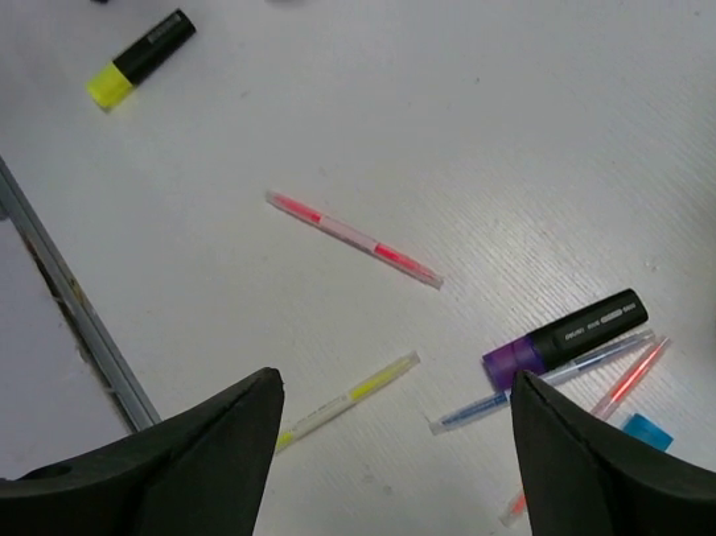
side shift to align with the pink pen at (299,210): left 8 centimeters
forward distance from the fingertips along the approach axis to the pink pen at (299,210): 23 centimeters
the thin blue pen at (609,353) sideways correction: right 13 centimeters
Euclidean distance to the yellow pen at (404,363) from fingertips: 20 centimeters
